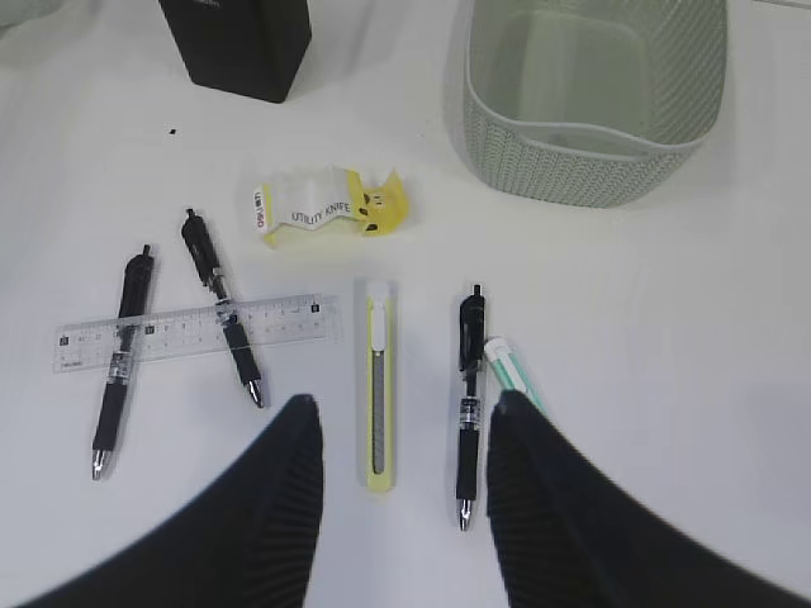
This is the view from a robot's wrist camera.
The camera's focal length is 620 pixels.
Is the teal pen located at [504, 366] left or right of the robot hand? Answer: right
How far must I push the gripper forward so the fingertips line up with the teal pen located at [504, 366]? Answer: 21.6 cm
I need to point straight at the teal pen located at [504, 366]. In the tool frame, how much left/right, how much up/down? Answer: right by 6.5 cm, then down by 12.8 cm
